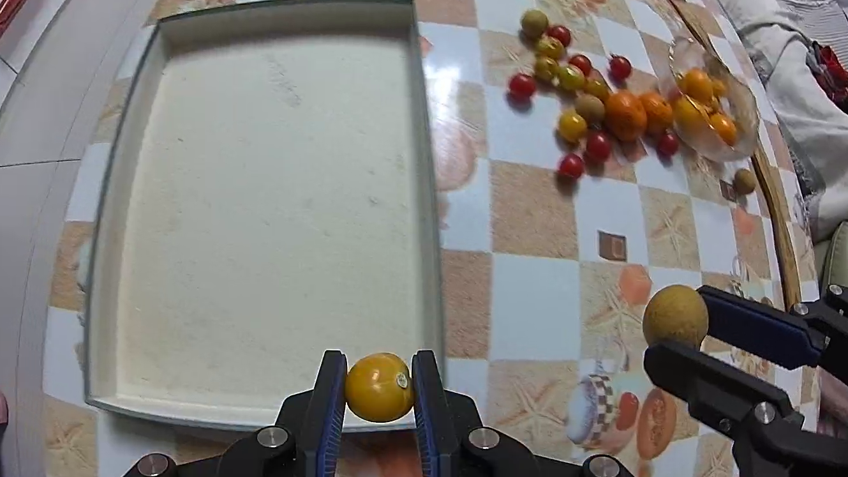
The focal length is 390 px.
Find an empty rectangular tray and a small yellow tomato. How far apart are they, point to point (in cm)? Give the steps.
Empty rectangular tray: at (274, 234), depth ≈ 24.0 cm
Small yellow tomato: at (379, 387), depth ≈ 11.1 cm
Difference across the image ≈ 8.5 cm
Depth difference = 24.0 − 11.1 = 12.9 cm
Total distance = √(difference across the image² + depth difference²) = √(8.5² + 12.9²) = 15.4 cm
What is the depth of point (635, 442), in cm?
21.6
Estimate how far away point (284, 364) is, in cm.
22.3
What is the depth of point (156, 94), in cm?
26.4
